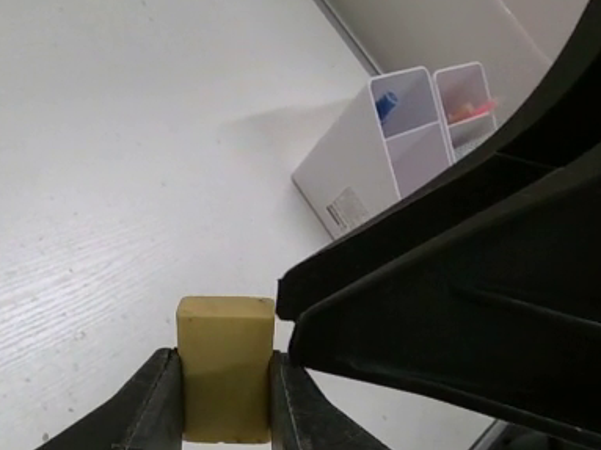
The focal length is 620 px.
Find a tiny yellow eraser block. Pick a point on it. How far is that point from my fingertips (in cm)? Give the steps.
Where the fingertips would meet: pixel (229, 363), depth ≈ 14.9 cm
Tiny yellow eraser block: pixel (223, 333), depth ≈ 13.4 cm
Ahead = object depth − fingertip depth = 13.4 − 14.9 = -1.5 cm
Right of the fingertips ≈ -0.1 cm
Down from the fingertips ≈ -0.8 cm
Straight-line distance = √(ahead² + right² + down²) = √((-1.5)² + (-0.1)² + (-0.8)²) = 1.7 cm
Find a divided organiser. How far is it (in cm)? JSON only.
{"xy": [394, 138], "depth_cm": 54.3}
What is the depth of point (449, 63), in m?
0.771
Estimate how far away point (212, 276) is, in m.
0.516
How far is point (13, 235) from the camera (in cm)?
44.6
